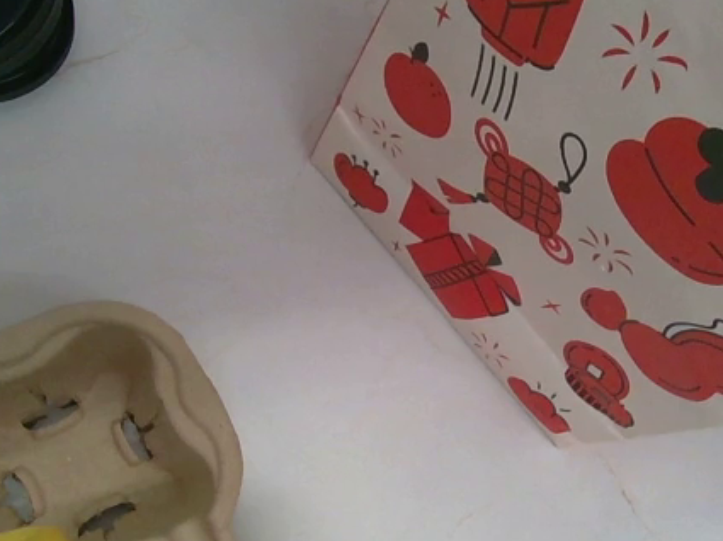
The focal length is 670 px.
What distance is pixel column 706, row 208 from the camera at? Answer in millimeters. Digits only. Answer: 187
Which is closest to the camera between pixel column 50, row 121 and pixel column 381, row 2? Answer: pixel column 50, row 121
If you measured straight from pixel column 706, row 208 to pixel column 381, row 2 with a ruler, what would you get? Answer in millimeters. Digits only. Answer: 289
